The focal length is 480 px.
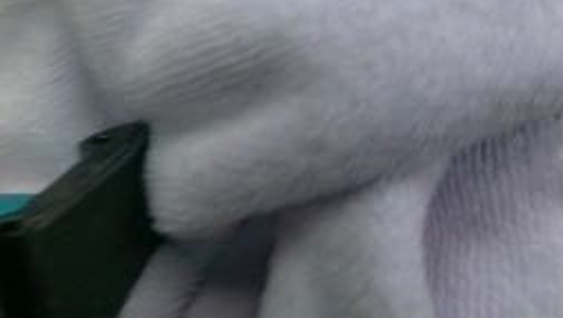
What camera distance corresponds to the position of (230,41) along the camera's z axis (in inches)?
2.68

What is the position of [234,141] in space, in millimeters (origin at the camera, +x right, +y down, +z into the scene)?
(-7, -3, 72)

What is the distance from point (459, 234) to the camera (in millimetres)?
73

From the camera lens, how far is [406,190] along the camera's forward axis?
0.232 ft

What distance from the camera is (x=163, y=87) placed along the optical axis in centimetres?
7.4

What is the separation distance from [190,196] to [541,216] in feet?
0.175

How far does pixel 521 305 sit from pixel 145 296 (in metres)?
0.058

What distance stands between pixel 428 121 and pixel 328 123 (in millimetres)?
14

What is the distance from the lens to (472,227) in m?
0.073

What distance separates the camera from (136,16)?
7.5cm

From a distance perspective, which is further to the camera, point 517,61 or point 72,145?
point 72,145

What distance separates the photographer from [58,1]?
8.0cm

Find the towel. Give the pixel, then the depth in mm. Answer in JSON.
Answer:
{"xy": [392, 96], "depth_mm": 65}

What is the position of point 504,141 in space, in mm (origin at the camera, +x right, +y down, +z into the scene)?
(35, -3, 72)

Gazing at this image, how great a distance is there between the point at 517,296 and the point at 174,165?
54 millimetres

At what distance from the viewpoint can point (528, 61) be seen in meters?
0.064
